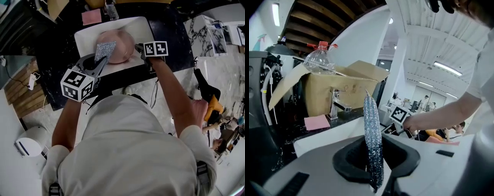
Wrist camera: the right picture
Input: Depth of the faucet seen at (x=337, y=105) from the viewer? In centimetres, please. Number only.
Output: 27.1
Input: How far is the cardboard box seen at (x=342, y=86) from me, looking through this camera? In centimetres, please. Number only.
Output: 35.8
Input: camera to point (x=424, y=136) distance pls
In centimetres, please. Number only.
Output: 94.2
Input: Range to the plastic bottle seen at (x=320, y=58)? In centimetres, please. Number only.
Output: 32.2
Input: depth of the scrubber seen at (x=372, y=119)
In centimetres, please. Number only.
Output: 8.9
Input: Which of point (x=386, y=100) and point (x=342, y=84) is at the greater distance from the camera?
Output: point (x=386, y=100)
